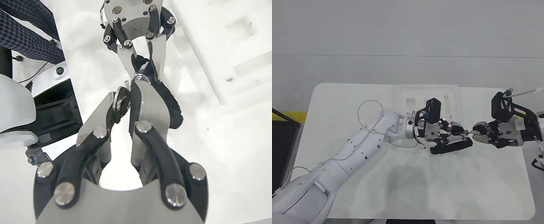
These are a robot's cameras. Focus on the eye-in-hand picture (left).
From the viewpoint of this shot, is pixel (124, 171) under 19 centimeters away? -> no
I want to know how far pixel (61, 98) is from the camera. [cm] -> 85.5 centimeters
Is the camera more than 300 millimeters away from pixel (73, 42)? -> yes
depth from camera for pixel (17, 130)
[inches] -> 19.5 inches
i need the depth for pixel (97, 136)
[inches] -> 3.3 inches
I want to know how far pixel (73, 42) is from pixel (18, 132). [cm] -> 36.7 centimeters
